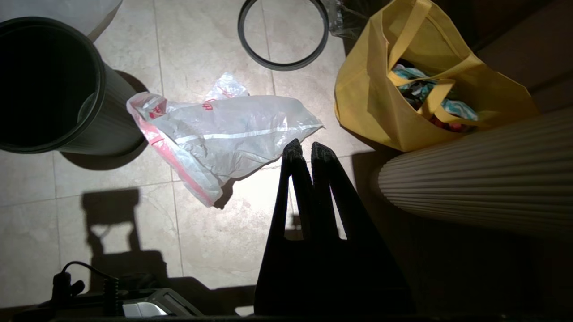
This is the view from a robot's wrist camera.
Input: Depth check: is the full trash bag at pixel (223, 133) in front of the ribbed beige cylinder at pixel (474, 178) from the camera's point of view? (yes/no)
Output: No.
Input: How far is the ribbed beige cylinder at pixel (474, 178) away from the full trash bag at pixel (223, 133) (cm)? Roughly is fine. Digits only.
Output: 46
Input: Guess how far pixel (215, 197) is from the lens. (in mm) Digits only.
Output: 615
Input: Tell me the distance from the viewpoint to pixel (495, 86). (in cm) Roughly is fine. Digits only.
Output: 51
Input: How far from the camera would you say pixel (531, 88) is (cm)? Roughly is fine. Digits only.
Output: 64
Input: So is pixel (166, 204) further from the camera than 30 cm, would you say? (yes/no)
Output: Yes.
